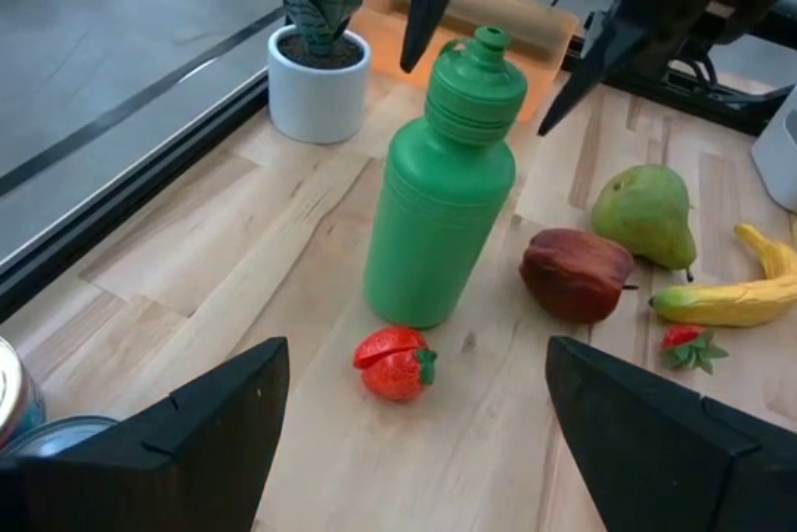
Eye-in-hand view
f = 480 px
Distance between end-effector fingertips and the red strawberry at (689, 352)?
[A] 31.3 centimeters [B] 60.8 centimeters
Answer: [A]
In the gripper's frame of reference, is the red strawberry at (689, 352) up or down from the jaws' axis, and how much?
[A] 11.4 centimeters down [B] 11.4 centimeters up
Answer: [A]
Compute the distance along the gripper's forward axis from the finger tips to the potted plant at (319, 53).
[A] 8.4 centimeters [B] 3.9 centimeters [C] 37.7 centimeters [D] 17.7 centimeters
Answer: [C]
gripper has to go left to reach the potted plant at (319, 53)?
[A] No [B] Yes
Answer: [B]
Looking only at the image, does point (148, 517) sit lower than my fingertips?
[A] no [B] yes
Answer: [B]
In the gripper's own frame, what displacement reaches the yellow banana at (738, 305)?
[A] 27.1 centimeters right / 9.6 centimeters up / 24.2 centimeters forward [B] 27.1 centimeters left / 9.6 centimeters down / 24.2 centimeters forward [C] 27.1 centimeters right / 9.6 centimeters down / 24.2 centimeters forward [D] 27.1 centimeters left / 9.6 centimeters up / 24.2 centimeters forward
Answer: [C]
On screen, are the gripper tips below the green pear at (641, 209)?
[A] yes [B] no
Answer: [A]
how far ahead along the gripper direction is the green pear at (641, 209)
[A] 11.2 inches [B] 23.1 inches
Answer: [A]
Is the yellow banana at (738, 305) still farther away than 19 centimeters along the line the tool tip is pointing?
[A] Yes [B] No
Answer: [A]
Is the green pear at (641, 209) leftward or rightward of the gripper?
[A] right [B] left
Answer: [A]
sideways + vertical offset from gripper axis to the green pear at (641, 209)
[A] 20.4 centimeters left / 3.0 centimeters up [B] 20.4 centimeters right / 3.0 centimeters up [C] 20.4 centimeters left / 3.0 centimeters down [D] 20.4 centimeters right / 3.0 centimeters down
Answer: [D]
